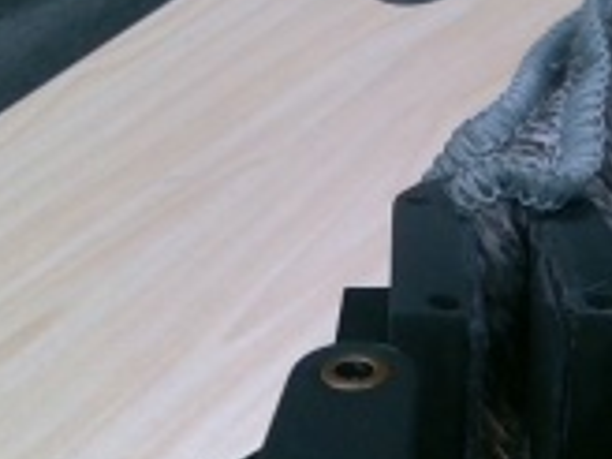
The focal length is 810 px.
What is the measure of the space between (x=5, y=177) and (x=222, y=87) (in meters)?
0.09

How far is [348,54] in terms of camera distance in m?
0.33

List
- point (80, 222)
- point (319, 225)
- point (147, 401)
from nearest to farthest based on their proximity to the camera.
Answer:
1. point (147, 401)
2. point (319, 225)
3. point (80, 222)

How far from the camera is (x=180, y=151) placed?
1.054 feet

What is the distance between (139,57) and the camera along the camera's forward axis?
36.6 cm

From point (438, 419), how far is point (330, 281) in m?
0.19

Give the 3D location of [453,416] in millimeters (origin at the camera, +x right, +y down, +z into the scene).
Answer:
(14, 18, 77)

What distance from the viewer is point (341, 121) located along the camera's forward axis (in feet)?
1.01

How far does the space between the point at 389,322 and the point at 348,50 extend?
0.887ft

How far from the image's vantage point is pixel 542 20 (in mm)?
314

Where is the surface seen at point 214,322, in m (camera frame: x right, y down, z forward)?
(-0.028, 0.030, 0.268)

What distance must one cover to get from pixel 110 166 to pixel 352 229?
0.352 ft

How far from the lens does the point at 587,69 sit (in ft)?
0.29

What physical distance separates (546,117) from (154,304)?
20.6 centimetres

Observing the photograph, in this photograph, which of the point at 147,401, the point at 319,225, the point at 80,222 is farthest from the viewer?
the point at 80,222

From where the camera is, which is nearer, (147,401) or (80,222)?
(147,401)

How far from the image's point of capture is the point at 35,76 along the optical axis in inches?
59.18

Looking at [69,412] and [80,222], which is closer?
[69,412]

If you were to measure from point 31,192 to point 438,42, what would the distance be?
0.17m

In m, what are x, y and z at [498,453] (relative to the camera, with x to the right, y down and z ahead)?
(0.021, 0.025, 0.089)

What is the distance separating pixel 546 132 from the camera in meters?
0.09

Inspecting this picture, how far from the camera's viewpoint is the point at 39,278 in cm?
30.0

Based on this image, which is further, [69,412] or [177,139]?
[177,139]
